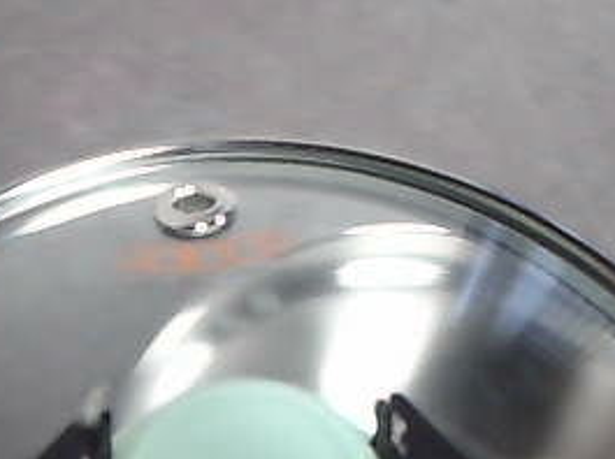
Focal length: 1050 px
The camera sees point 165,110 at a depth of 19.8 inches.
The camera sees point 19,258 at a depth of 6.6 inches.
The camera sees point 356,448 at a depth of 4.2 inches.
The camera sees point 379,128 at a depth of 20.0 inches.
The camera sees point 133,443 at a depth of 4.2 inches.
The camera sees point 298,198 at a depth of 6.9 inches.
